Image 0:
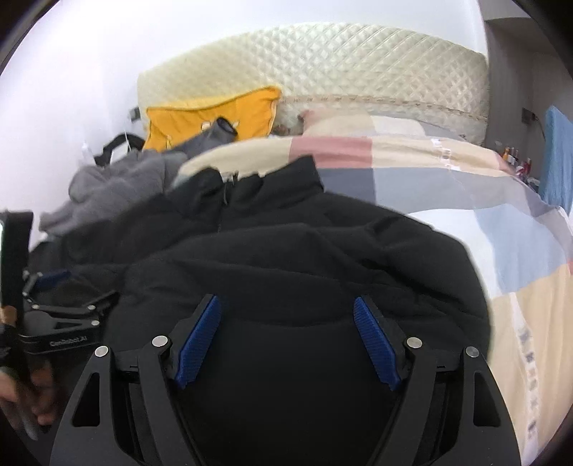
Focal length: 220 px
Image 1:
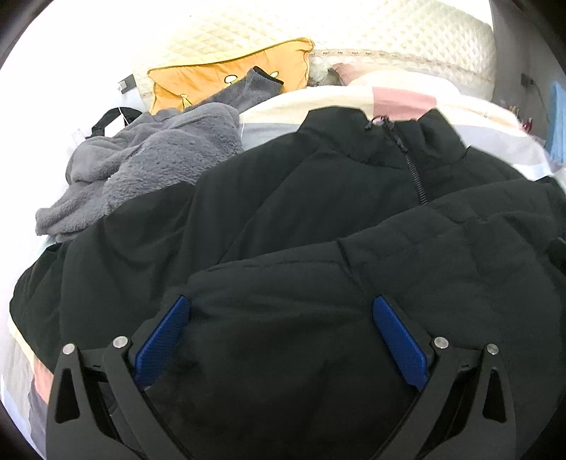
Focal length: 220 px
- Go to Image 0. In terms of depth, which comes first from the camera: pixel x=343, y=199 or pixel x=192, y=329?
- The nearer one is pixel x=192, y=329.
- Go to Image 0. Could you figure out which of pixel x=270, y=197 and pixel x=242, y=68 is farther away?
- The more distant is pixel x=242, y=68.
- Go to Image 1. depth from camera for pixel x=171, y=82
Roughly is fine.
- I'd estimate 0.59 m.
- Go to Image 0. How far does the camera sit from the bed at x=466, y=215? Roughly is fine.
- About 0.26 m.
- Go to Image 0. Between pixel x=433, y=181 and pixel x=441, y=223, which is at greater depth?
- Pixel x=433, y=181 is farther.
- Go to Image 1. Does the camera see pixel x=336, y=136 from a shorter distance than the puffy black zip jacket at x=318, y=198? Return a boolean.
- False
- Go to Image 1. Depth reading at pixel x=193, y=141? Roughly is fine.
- Roughly 0.25 m from the viewpoint.
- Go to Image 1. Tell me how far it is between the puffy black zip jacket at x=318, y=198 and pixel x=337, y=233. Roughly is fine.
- About 0.03 m apart.
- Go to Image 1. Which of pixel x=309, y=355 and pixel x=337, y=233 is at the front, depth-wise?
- The closer one is pixel x=309, y=355.
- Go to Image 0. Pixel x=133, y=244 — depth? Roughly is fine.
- About 0.23 m.
